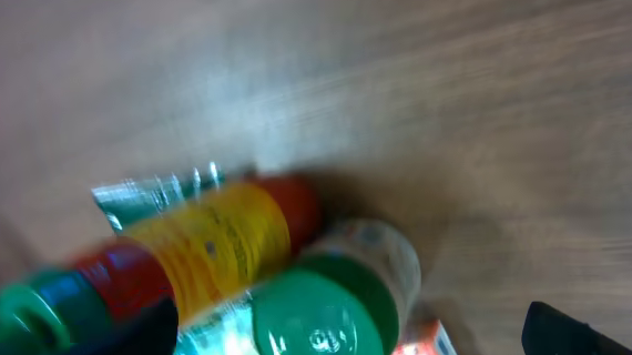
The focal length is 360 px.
the green packet at pixel <130, 200> separation from fingertips:
25.1 cm
the green-lidded jar at pixel <54, 316> left-right relation to gripper:
Left
